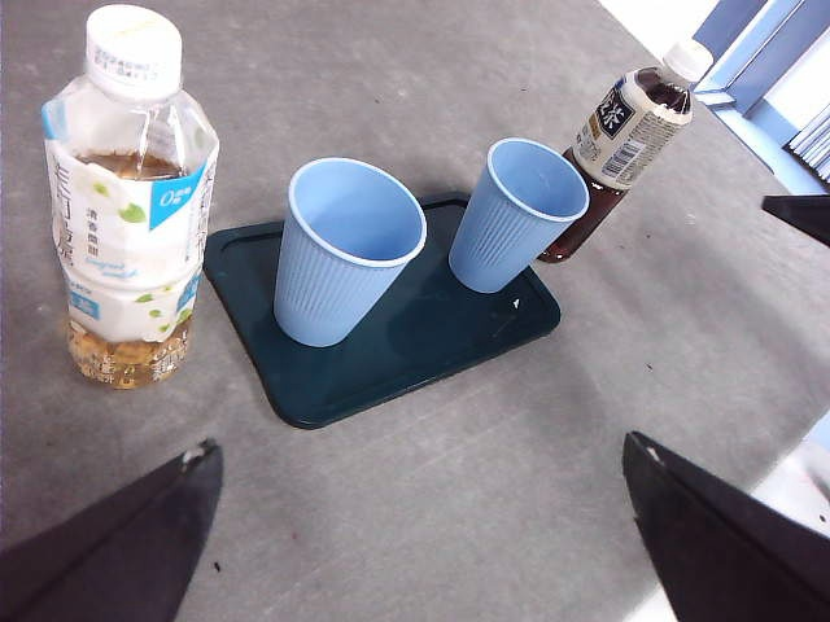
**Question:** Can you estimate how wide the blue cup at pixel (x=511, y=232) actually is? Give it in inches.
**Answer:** I'd estimate 2.8 in.

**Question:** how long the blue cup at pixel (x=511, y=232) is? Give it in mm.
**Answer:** Around 122 mm long.

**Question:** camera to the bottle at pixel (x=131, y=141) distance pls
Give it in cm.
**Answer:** I'd say 22.1 cm.

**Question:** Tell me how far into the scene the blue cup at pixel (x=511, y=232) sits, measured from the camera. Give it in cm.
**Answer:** Approximately 43.3 cm.

